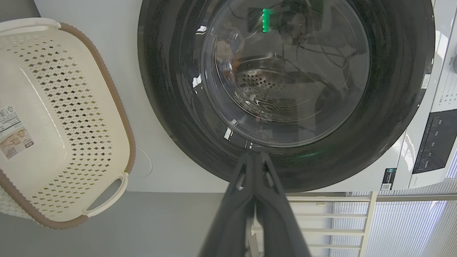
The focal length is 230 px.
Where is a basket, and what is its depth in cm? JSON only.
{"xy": [49, 145], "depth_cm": 41.1}
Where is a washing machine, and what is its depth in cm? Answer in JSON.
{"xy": [274, 54], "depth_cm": 39.7}
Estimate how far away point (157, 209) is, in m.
0.74
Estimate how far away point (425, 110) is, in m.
0.39
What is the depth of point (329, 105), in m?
0.40
